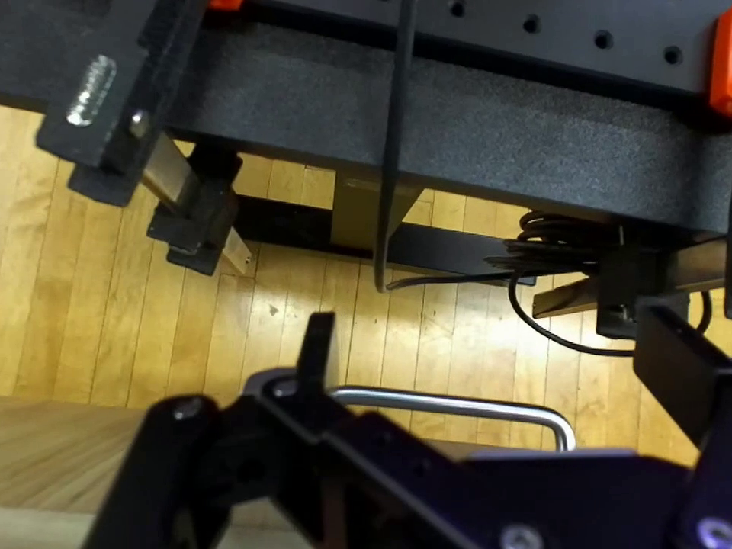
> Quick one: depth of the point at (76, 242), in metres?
0.882
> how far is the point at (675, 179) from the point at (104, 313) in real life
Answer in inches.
34.0
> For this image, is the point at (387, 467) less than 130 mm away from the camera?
yes
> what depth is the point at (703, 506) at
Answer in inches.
2.9
